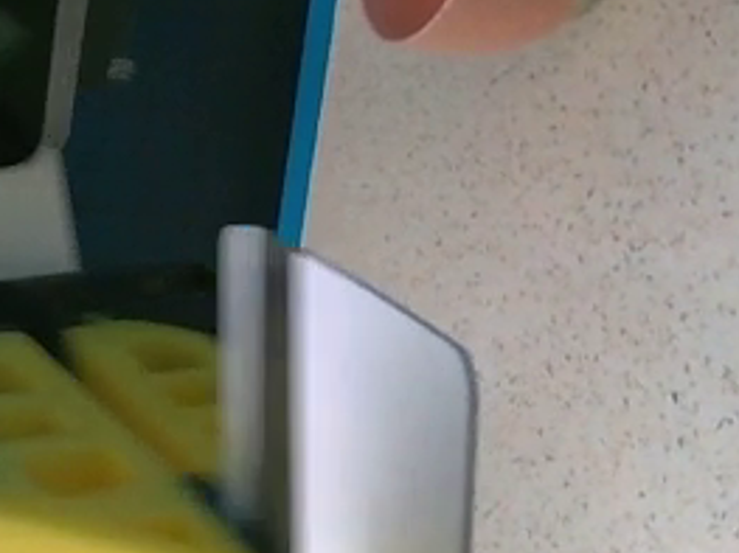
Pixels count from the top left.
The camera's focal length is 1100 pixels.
Prompt: Is the card at (380, 442) less than 1.3 inches out from the lens? (Y/N)
Response: N.

Prompt: Camera-to-point at (487, 377) range?
Response: It's 20.0 inches away.

Prompt: What's the distance from my viewpoint to the point at (434, 77)?
Response: Its depth is about 22.9 inches.

Prompt: Does the point at (4, 352) appear closer to the camera than the point at (450, 203) in this picture? (Y/N)
Response: Y.

Prompt: depth from camera for the point at (248, 189)
Response: Roughly 31.3 inches from the viewpoint.

Prompt: Are the camera and the point at (18, 461) more than 2 inches apart? (Y/N)
Response: Y.

